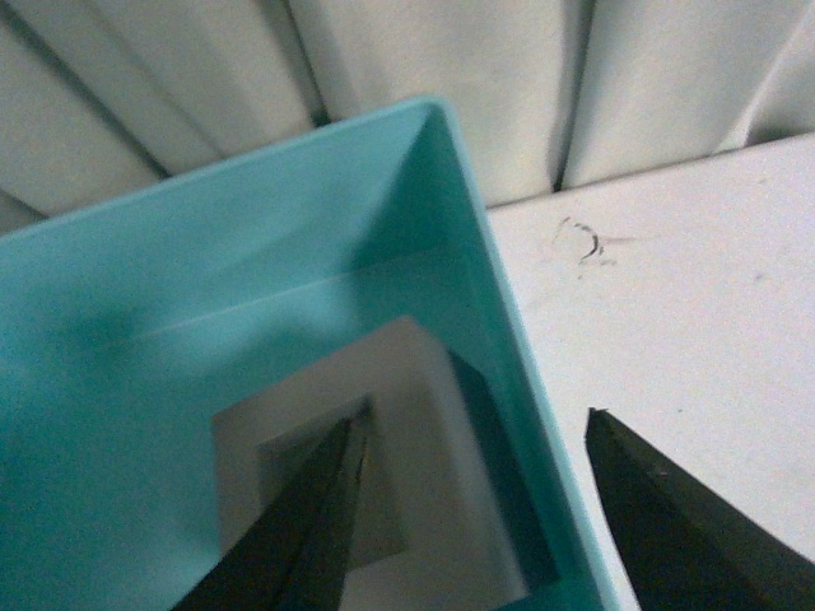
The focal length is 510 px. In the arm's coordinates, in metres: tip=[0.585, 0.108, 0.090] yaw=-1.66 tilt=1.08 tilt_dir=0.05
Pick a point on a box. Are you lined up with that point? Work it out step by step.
Box: pixel (157, 304)
Going straight down, the gripper lands at: (488, 498)
Error right in the picture ≈ -0.194 m
Error up in the picture ≈ 0.125 m
Picture right, in the arm's axes = (cos(yaw), sin(yaw)) = (cos(-1.66), sin(-1.66)) = (-0.089, -0.996)
Picture up, in the arm's axes = (-sin(yaw), cos(yaw)) = (0.996, -0.089)
Move = error right * picture right + error up * picture up = -0.194 * (-0.089, -0.996) + 0.125 * (0.996, -0.089) = (0.142, 0.182) m
Goal = tip + move = (0.585, 0.108) + (0.142, 0.182) = (0.727, 0.290) m
Distance to move = sqrt(0.142^2 + 0.182^2) = 0.231 m
Lined up (within 0.02 m)? 0.231 >= 0.02, so no
